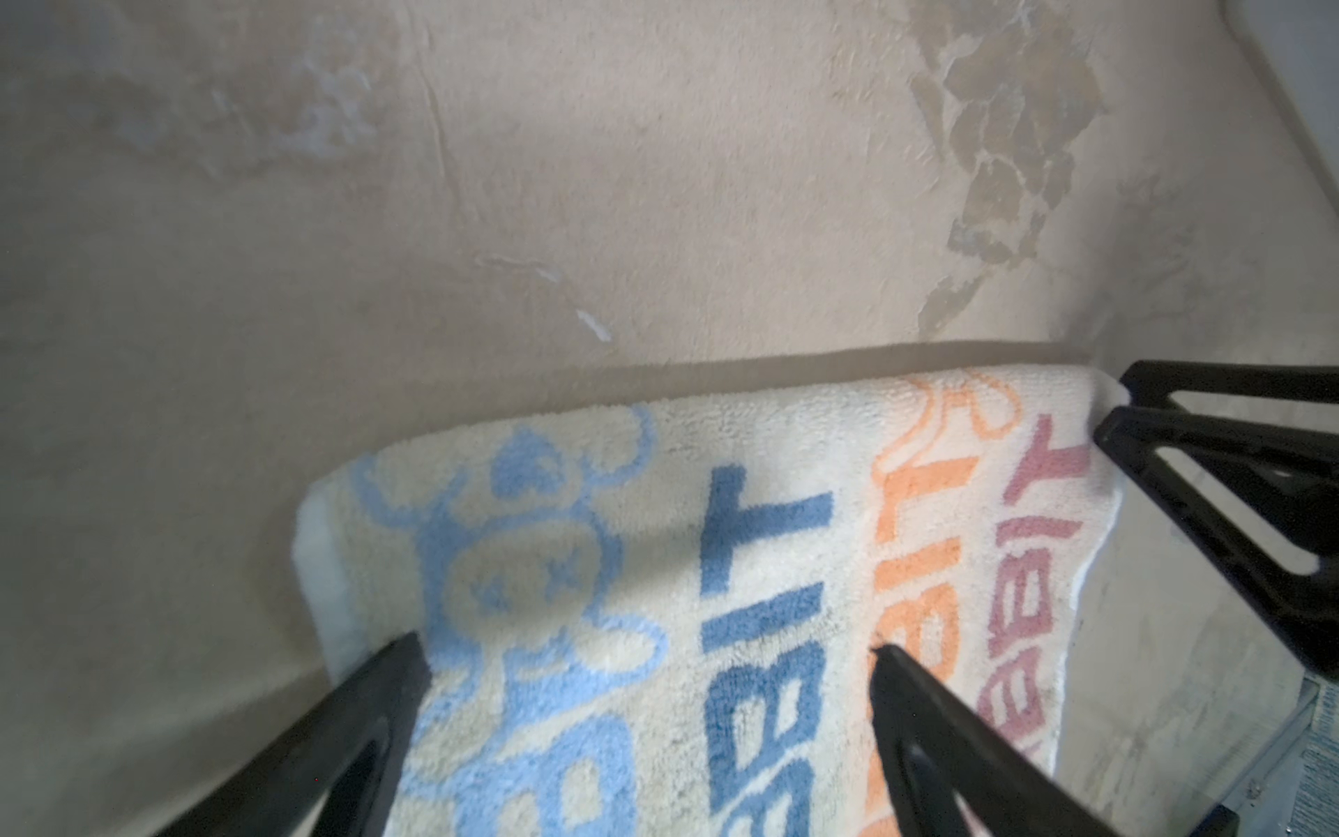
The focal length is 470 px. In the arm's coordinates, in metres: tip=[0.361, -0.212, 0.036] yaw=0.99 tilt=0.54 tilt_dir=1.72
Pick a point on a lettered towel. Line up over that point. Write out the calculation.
Lettered towel: at (648, 573)
Where the gripper would land: (617, 637)
Offset right in the image ≈ 0.008 m
Offset up in the image ≈ 0.014 m
Image right, in the arm's axes = (cos(yaw), sin(yaw)) = (cos(0.99), sin(0.99)) = (0.549, 0.836)
Image up, in the arm's axes = (-sin(yaw), cos(yaw)) = (-0.836, 0.549)
Move = offset right * image right + offset up * image up = 0.008 * (0.549, 0.836) + 0.014 * (-0.836, 0.549) = (-0.007, 0.014) m
New position = tip + move = (0.361, -0.212) + (-0.007, 0.014) = (0.354, -0.198) m
Length of the move = sqrt((-0.007)^2 + 0.014^2) = 0.016 m
Lined up to begin with (within 0.02 m)? 0.016 < 0.02, so yes
